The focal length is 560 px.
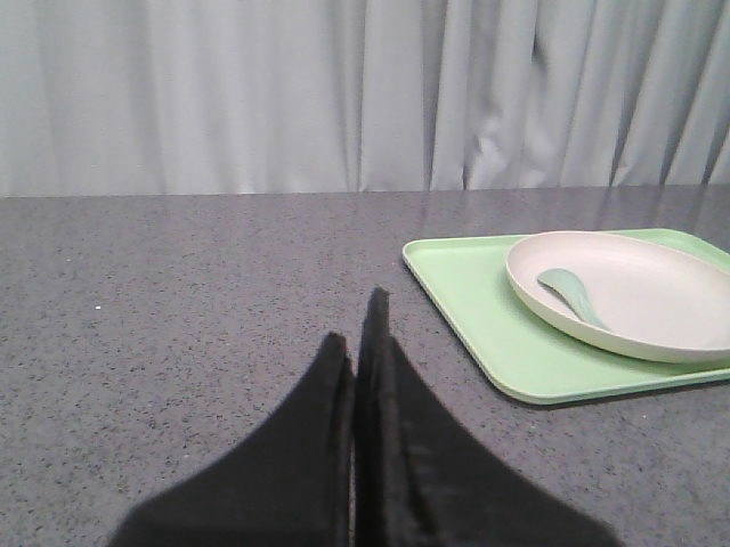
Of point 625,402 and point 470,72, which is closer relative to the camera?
point 625,402

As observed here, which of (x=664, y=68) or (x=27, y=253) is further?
(x=664, y=68)

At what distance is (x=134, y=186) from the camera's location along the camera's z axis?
0.72m

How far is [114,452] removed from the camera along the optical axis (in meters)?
0.34

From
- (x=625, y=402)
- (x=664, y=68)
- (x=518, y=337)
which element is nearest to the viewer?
(x=625, y=402)

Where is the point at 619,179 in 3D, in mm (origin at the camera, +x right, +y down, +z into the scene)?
(412, -112, 913)

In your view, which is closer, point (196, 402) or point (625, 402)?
point (196, 402)

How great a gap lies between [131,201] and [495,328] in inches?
19.06

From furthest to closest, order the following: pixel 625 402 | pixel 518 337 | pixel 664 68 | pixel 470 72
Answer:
pixel 664 68 > pixel 470 72 > pixel 518 337 > pixel 625 402

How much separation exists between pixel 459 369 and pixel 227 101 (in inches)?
18.29

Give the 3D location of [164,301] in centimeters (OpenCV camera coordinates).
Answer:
(-17.7, 4.7, 49.4)

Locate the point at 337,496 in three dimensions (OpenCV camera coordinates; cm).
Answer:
(-0.4, 3.0, 6.9)

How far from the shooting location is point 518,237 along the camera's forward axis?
2.133ft

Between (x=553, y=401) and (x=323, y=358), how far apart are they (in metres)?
0.33

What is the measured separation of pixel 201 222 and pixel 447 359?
0.36 meters

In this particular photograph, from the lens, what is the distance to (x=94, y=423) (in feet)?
1.17

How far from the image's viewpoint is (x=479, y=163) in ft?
2.76

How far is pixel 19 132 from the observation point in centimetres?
66.1

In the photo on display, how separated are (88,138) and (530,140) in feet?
2.00

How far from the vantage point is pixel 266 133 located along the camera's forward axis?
29.03 inches

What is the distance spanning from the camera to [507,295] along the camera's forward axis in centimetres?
53.9

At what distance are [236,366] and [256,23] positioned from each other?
0.45 metres

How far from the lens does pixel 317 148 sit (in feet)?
2.50
